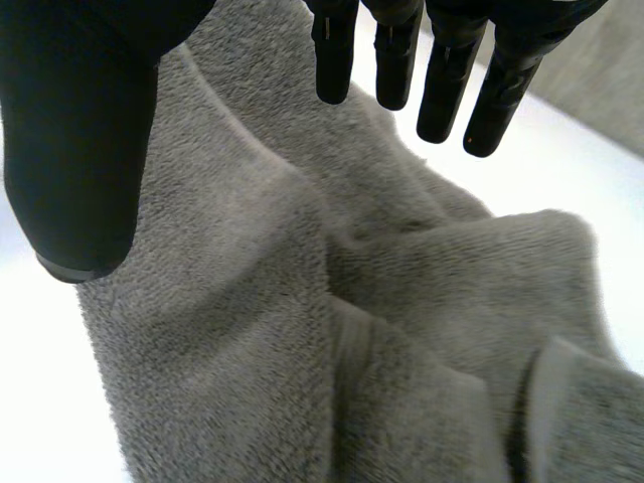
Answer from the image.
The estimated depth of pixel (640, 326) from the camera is 31.2 centimeters.
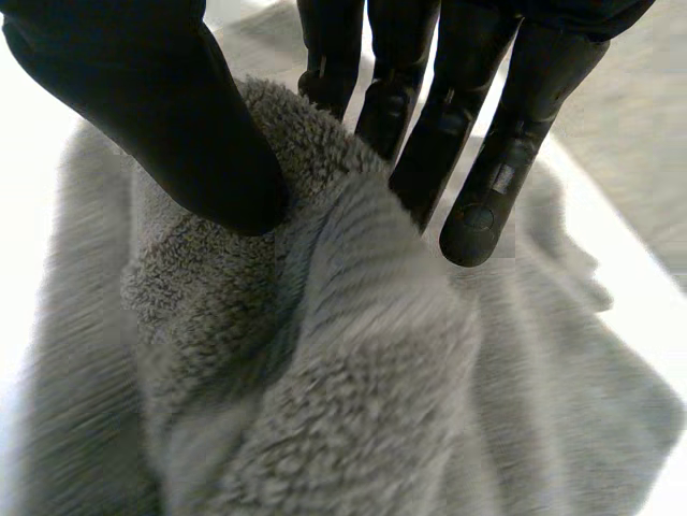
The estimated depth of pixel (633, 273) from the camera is 47.7 centimeters.
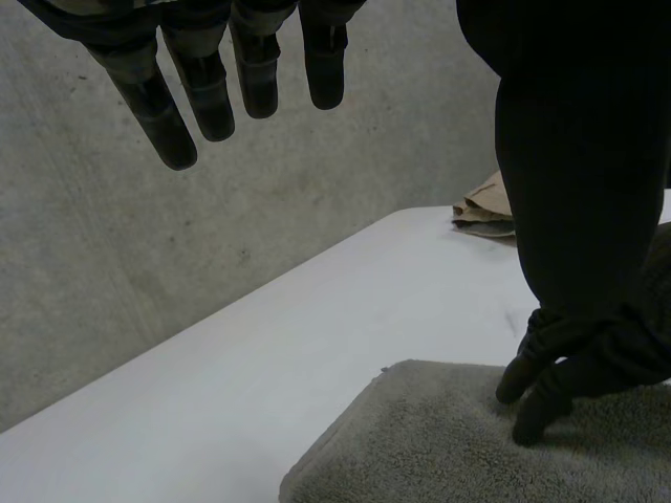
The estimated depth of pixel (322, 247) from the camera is 90.6 centimeters.
